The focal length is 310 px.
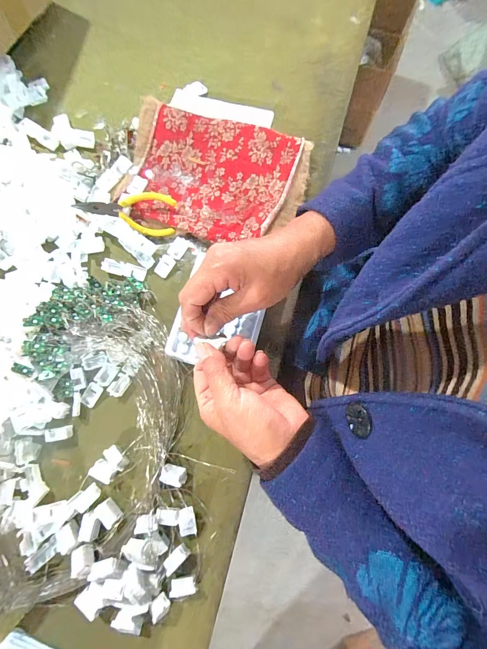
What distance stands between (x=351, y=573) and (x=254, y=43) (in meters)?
0.69

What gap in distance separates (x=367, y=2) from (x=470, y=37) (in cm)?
119.7

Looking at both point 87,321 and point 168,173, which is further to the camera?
point 168,173

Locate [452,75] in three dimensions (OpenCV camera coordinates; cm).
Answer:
(85.9, -102.3, 126.6)

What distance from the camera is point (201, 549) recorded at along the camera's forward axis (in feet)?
1.08

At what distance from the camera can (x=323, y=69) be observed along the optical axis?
1.566 ft

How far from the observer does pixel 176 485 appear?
1.079ft

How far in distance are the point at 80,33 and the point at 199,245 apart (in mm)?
468

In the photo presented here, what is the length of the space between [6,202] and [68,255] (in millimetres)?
116

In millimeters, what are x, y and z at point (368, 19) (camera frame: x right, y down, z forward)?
(197, -482, 487)

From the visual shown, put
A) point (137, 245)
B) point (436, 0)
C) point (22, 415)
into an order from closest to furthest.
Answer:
point (22, 415) → point (137, 245) → point (436, 0)

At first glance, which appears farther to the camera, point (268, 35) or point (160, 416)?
point (268, 35)

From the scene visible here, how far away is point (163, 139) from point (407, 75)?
1500mm

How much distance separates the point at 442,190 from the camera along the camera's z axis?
19.3 cm

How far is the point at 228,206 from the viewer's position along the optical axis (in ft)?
1.33

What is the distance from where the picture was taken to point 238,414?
0.24 metres

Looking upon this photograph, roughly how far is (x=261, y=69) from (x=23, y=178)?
15.14 inches

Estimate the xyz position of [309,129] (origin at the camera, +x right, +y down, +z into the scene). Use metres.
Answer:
(0.096, -0.286, 0.453)

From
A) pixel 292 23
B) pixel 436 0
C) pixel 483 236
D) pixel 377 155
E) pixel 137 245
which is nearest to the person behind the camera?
pixel 483 236

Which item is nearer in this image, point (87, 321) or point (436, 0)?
point (87, 321)

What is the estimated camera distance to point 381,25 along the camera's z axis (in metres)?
1.11

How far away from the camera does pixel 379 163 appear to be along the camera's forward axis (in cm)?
28.5

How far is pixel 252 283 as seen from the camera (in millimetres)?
255
